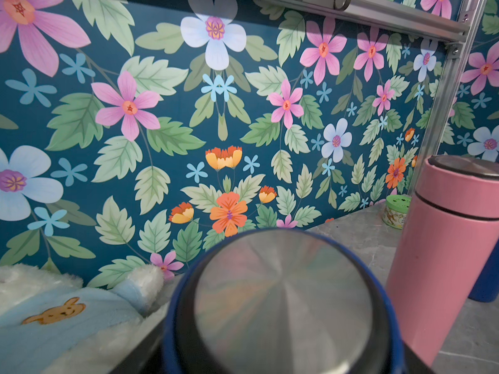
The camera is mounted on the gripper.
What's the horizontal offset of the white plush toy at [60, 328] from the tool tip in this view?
18.2 centimeters to the left.
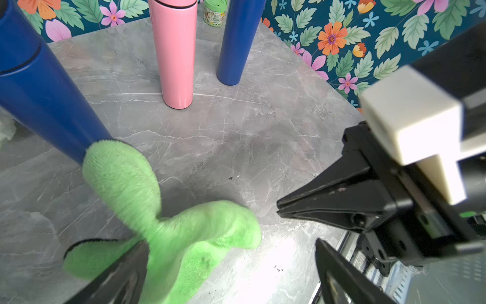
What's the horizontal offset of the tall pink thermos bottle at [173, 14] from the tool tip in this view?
7.9 centimeters to the left.
